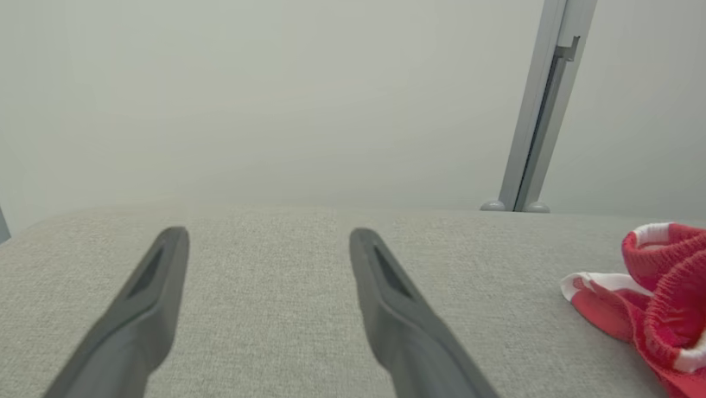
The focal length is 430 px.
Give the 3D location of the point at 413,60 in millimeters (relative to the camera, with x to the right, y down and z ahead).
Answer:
(87, -206, 659)

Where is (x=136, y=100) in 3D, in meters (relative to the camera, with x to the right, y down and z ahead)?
(-0.364, -0.168, 0.671)

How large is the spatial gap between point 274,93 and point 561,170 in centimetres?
48.2

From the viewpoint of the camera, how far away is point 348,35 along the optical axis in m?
0.640

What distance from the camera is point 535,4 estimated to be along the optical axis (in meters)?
0.633

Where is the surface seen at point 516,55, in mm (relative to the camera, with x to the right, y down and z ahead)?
(233, -207, 663)

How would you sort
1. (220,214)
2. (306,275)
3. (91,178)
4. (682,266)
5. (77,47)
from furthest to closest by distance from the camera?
(91,178) → (77,47) → (220,214) → (306,275) → (682,266)

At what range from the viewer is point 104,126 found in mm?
688

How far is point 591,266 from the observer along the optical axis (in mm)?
357

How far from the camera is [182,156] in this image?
71.8 cm

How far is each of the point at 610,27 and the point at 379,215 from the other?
18.43 inches

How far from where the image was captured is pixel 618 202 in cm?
77.4

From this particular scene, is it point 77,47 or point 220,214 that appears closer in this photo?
point 220,214

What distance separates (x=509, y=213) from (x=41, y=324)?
0.433 meters

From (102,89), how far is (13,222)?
0.387 metres

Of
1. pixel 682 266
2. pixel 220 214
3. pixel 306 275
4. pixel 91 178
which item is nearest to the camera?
pixel 682 266

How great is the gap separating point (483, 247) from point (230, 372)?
0.781 ft

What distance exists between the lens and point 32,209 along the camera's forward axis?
0.761 meters

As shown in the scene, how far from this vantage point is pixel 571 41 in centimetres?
65.9

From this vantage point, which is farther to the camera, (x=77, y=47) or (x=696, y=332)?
(x=77, y=47)

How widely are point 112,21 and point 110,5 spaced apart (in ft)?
0.074

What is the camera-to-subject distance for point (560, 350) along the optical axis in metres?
0.269

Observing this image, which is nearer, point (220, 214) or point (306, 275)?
point (306, 275)
